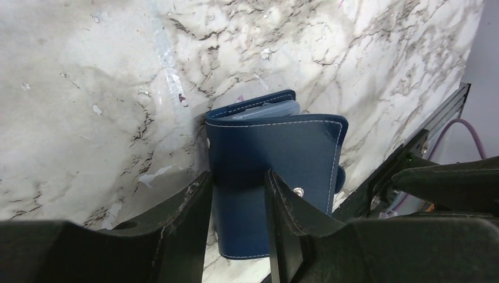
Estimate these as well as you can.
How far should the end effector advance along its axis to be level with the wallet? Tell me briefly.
Around 11mm to go.

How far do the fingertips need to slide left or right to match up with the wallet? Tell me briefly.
29mm right or so.

